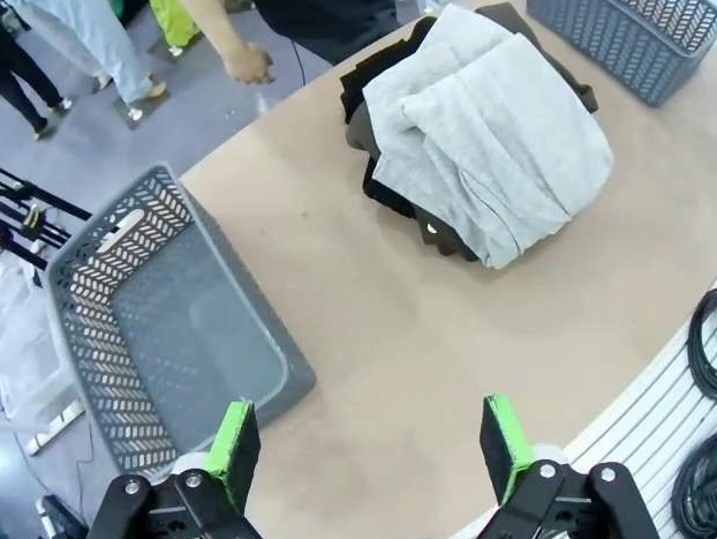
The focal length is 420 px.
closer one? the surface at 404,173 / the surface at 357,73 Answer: the surface at 404,173
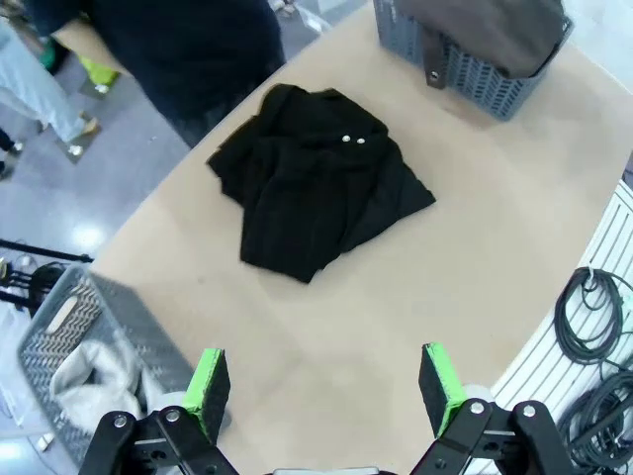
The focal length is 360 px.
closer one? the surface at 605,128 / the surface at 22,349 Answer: the surface at 22,349
